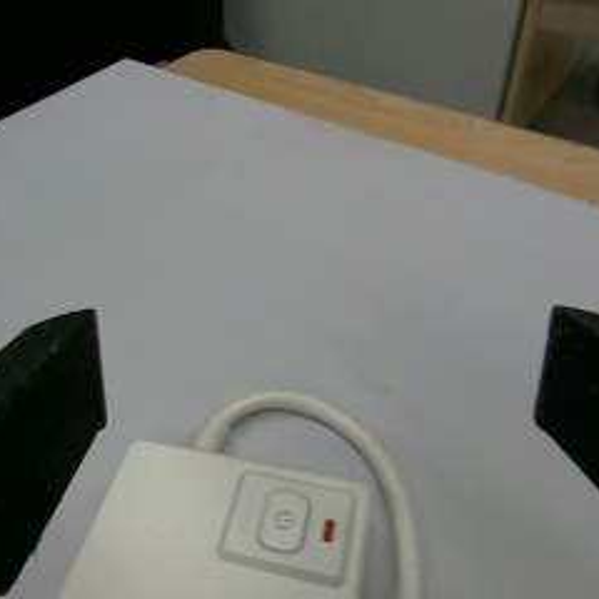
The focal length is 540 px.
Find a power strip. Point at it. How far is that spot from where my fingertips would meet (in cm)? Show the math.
Where the fingertips would meet: at (316, 330), depth ≈ 11.2 cm
Power strip: at (218, 525), depth ≈ 16.8 cm
Forward = object depth − fingertip depth = 16.8 − 11.2 = 5.6 cm
Right of the fingertips ≈ -2.6 cm
Down from the fingertips ≈ 6.4 cm
Total distance = √(forward² + right² + down²) = √(5.6² + (-2.6)² + 6.4²) = 8.9 cm
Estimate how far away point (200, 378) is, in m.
0.240
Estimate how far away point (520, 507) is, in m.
0.189
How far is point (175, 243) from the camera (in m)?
0.309
